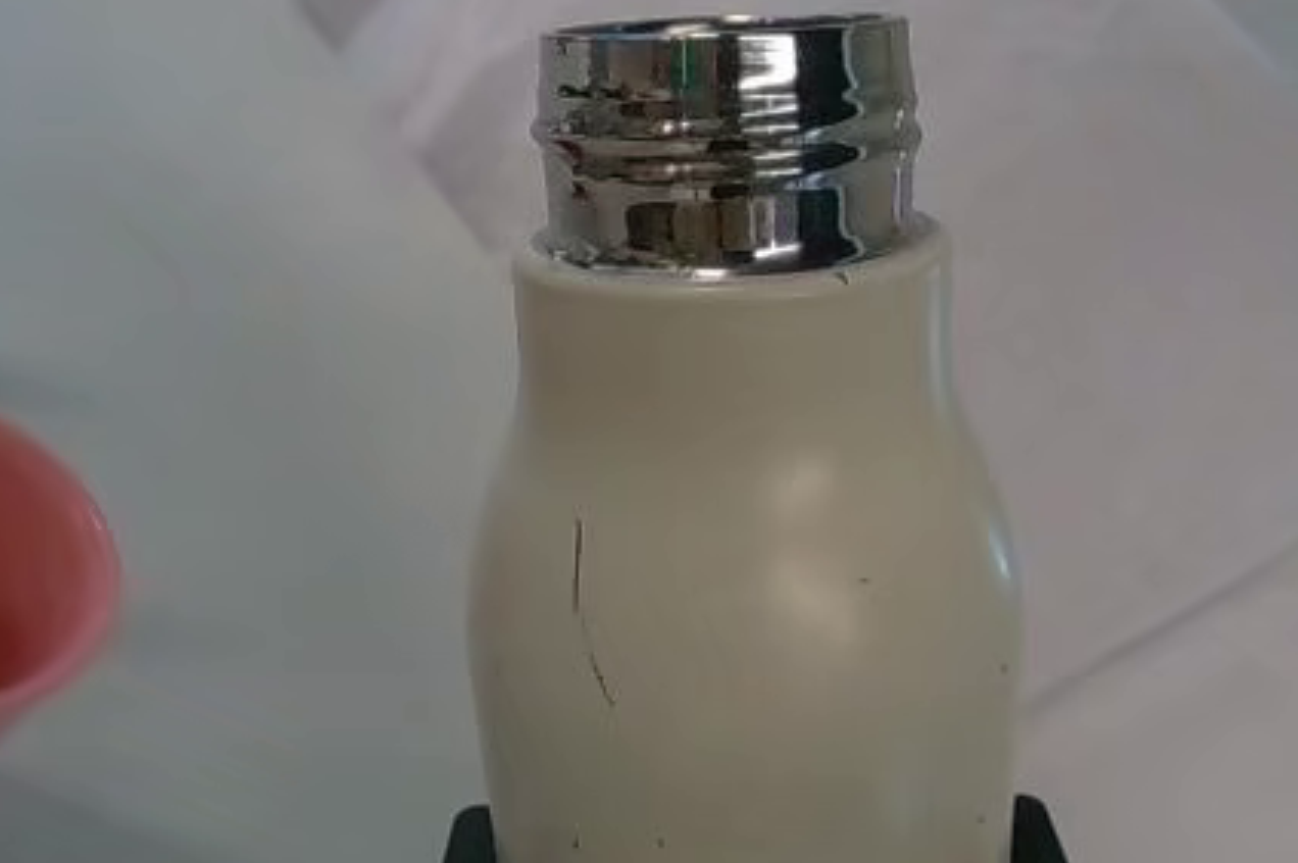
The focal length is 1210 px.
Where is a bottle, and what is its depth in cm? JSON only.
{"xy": [745, 622], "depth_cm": 11.9}
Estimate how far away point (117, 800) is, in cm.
27.5
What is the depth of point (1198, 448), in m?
0.51
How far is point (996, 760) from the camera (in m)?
0.14
